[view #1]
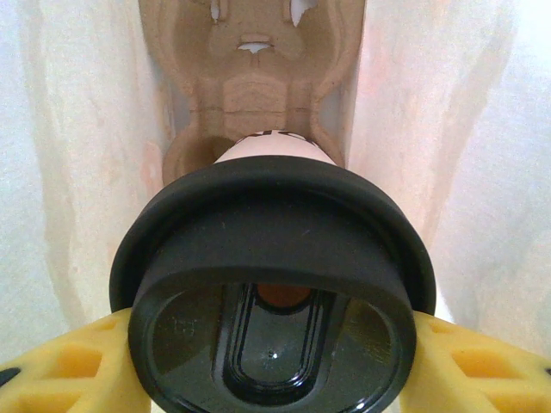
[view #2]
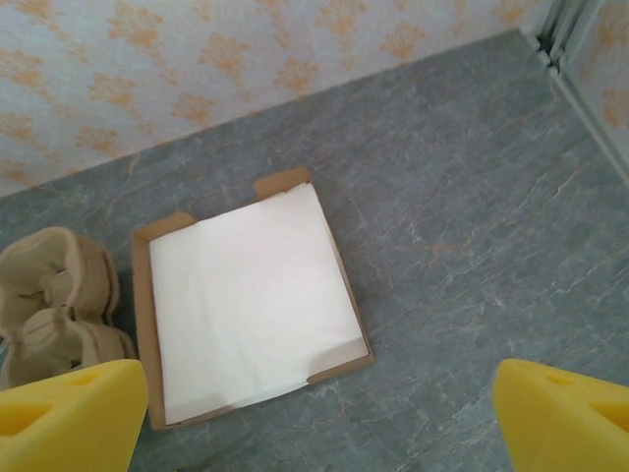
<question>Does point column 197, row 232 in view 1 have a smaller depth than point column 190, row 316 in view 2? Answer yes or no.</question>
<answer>Yes</answer>
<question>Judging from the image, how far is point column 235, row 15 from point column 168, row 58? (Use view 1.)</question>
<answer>About 3.9 cm</answer>
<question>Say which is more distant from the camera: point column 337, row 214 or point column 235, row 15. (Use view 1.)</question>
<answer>Point column 235, row 15</answer>
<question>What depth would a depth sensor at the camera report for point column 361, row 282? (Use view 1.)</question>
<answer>About 6.4 cm</answer>
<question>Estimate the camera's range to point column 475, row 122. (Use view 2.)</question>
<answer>About 45.9 cm</answer>
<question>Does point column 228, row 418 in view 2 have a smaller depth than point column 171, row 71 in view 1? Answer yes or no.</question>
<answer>No</answer>
